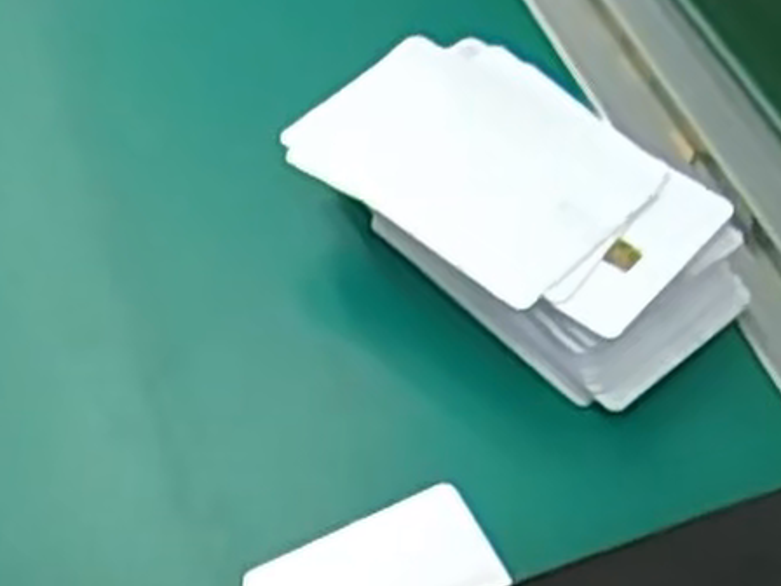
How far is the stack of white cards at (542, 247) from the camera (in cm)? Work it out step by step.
Edge pixels: (372, 64), (704, 346)
Physical size ~ 11.4 cm
Apparent size = sqrt((704 - 372)**2 + (346 - 64)**2) = 436 px
Focal length ~ 1380 px
Distance = focal length * physical size / apparent size = 1380 * 11.4 / 436 = 36.1 cm
